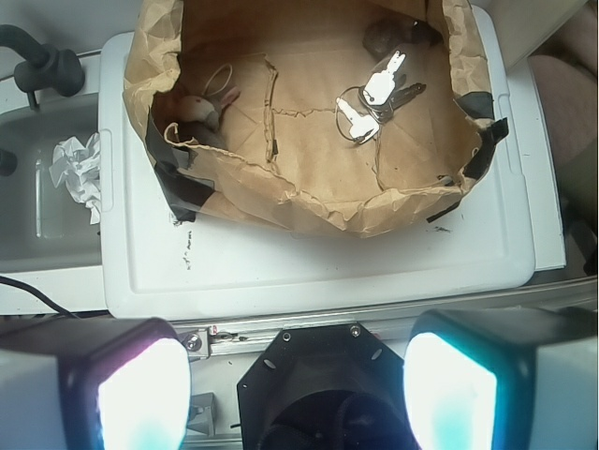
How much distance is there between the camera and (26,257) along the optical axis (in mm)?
305

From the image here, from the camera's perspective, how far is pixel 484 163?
176mm

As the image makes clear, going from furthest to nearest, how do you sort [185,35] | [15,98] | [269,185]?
[15,98] → [185,35] → [269,185]

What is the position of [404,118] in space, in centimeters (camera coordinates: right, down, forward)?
(11.7, -10.8, 29.7)

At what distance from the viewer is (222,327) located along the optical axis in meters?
0.286

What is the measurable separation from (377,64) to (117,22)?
26.8cm

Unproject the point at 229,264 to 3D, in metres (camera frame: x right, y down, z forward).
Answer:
(-0.051, 0.033, 0.289)

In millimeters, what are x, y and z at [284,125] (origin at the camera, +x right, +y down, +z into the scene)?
(-1, -101, 300)

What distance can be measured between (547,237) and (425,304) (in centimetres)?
14.2

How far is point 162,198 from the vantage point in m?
0.295

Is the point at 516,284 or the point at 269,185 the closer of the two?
the point at 269,185

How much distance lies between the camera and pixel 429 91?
295mm

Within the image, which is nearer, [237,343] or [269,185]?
[269,185]

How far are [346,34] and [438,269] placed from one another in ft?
0.811

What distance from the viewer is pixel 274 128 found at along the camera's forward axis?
0.299m

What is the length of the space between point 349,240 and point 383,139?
0.104 metres

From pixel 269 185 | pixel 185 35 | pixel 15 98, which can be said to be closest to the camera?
pixel 269 185

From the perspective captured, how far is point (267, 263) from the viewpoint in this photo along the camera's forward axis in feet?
0.945

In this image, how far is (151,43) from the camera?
0.194 m

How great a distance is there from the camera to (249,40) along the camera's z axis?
300mm

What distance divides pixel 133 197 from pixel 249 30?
0.199 metres

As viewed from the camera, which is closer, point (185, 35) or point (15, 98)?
point (185, 35)

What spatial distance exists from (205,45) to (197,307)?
254mm
